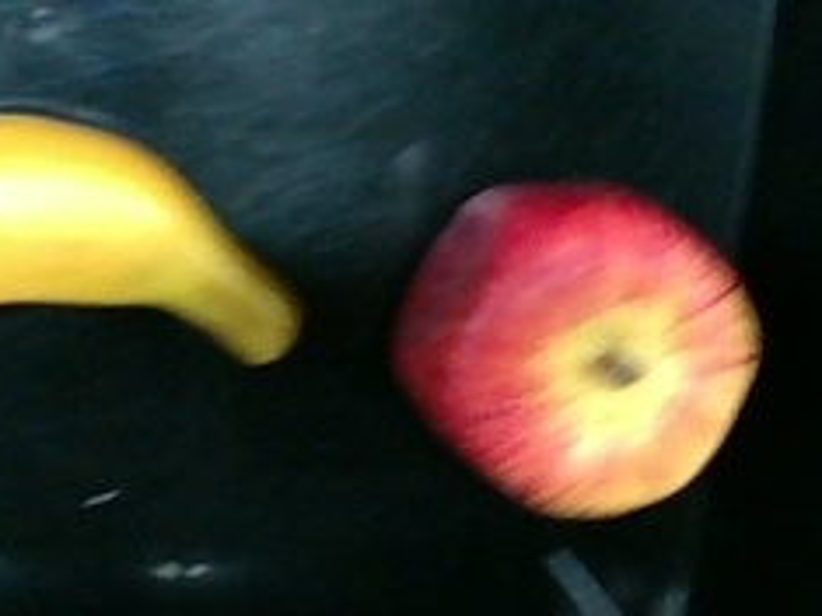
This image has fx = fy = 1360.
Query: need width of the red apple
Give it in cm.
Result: 7.1 centimeters.
